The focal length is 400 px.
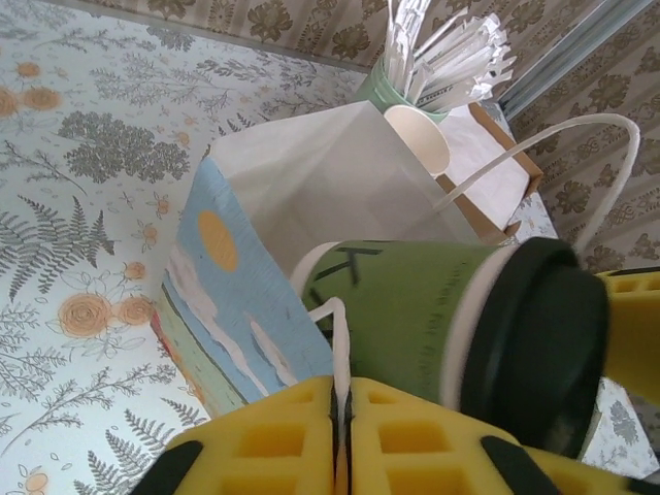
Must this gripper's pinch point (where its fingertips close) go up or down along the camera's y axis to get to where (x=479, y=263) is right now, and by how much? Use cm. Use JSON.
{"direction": "up", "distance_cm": 2.9}

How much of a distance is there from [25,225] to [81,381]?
153 mm

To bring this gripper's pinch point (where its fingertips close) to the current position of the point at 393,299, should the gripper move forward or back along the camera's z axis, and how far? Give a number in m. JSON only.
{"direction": "forward", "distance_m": 0.047}

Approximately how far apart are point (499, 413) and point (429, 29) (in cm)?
71.3

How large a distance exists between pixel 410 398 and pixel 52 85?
51.8 centimetres

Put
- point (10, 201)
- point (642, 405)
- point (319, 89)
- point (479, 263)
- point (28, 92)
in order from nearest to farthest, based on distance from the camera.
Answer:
1. point (479, 263)
2. point (10, 201)
3. point (28, 92)
4. point (319, 89)
5. point (642, 405)

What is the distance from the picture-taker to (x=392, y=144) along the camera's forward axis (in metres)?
0.231

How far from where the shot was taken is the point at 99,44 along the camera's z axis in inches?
18.75

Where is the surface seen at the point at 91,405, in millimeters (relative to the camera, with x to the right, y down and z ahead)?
(-202, 132, 332)

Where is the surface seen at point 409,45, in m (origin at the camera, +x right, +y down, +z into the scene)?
(0.077, -0.203, 0.401)

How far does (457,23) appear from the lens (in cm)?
67.1

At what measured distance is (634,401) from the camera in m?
0.695

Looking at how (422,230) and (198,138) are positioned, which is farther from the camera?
(198,138)

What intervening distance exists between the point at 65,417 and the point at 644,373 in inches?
15.21

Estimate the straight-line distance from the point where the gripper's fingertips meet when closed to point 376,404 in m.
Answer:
0.020

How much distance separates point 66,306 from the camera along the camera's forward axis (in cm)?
35.3

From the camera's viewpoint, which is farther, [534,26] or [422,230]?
[534,26]

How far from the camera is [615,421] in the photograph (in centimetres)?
60.8

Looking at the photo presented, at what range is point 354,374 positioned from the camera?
14.6 centimetres

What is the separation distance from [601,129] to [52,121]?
33.88 inches

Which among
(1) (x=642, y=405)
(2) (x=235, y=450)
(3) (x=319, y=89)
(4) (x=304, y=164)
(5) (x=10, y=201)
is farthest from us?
(1) (x=642, y=405)

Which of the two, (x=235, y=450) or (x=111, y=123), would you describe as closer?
(x=235, y=450)

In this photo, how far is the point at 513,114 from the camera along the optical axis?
88.9cm

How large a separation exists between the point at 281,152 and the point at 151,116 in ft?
1.110

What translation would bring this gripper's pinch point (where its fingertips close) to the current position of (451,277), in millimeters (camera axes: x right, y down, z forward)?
(36, -25, 37)

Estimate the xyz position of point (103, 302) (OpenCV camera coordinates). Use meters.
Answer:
(-0.212, 0.050, 0.367)

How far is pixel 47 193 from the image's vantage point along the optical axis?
0.384m
